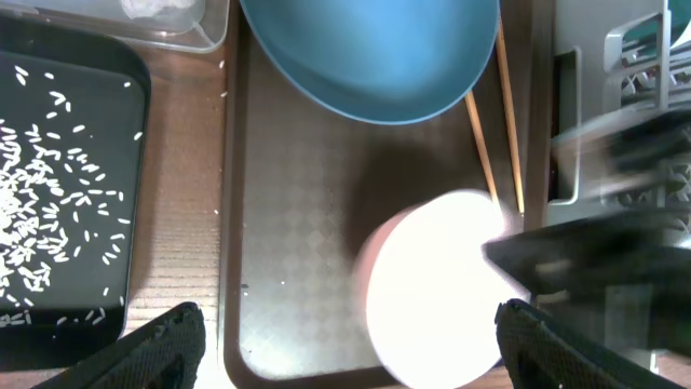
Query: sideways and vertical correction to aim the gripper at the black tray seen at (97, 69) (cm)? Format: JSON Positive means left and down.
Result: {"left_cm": 16.2, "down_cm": -4.6}
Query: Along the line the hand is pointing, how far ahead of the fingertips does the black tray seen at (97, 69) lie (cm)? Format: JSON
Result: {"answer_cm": 16.6}
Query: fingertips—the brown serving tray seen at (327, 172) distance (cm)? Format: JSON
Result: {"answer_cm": 19.3}
